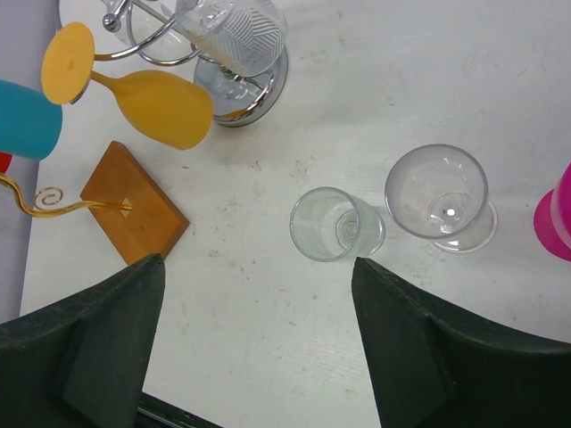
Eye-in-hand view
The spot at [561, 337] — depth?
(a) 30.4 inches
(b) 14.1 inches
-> b
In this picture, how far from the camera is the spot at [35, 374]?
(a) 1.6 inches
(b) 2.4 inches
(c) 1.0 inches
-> b
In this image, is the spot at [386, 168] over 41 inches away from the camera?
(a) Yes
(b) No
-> b
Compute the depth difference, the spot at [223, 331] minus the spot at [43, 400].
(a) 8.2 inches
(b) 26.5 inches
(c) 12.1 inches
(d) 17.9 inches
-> d
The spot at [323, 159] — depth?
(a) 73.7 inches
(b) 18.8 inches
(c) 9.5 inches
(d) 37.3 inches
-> b
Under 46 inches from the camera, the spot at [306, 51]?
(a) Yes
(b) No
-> a
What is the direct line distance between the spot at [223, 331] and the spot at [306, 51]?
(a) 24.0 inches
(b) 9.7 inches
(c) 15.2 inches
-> c
